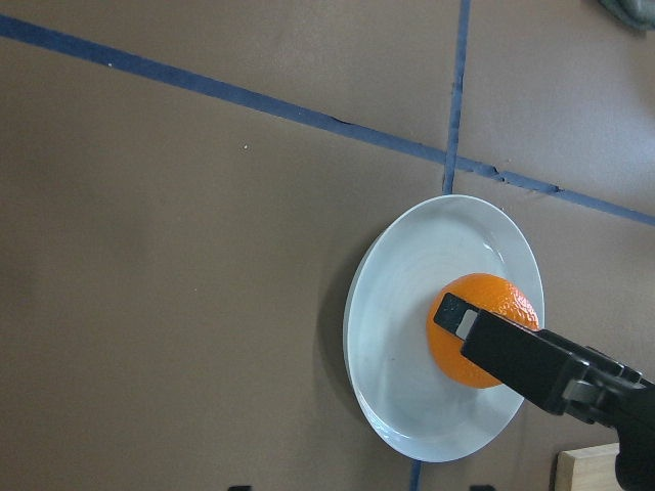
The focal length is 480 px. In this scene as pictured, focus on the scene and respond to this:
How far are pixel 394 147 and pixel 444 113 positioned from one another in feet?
0.182

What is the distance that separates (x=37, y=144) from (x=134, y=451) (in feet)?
0.532

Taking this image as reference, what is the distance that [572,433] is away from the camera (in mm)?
436

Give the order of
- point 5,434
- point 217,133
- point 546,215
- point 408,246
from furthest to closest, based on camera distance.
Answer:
1. point 546,215
2. point 408,246
3. point 217,133
4. point 5,434

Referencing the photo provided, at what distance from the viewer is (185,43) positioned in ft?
0.852

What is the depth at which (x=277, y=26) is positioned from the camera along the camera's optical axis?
0.940ft

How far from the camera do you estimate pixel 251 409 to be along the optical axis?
0.281 metres

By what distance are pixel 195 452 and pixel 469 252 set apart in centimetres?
23.4

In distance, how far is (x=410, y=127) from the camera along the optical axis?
338 millimetres

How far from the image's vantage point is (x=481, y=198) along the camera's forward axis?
1.227 feet

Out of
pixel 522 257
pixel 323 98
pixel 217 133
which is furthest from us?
pixel 522 257

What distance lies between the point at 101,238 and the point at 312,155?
0.131 meters

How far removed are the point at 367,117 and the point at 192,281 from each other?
0.157 meters

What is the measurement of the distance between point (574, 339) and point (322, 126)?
1.020ft

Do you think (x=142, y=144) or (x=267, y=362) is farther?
(x=267, y=362)

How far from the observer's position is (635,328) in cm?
48.7

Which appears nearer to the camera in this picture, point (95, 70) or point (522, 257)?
point (95, 70)

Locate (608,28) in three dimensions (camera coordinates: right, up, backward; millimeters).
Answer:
(271, 213, -457)

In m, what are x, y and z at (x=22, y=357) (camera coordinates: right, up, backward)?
(-0.144, -0.052, -0.224)

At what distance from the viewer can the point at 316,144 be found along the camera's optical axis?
300 mm

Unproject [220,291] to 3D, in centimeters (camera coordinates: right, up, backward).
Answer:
(-6.1, -2.4, -27.1)

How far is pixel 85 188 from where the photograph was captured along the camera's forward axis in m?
0.236

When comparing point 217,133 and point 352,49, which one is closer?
point 217,133
